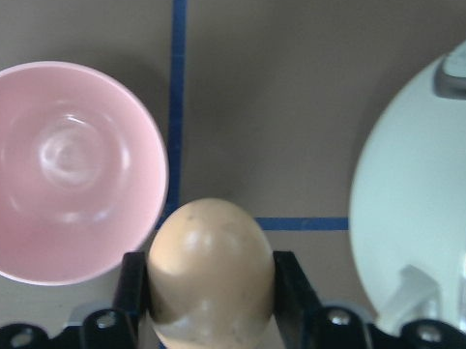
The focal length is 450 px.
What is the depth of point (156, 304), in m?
0.143
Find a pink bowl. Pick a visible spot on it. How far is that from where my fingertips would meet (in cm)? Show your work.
Where the fingertips would meet: at (208, 279), depth ~ 16.0 cm
Pink bowl: at (49, 167), depth ~ 29.9 cm
Ahead = object depth - fingertip depth = 29.9 - 16.0 = 13.9 cm
Right of the fingertips ~ -9.6 cm
Down from the fingertips ~ -2.4 cm
Distance = sqrt(ahead**2 + right**2 + down**2) = sqrt(13.9**2 + (-9.6)**2 + (-2.4)**2) = 17.1 cm
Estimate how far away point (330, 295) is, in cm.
33.3
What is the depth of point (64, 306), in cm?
32.5
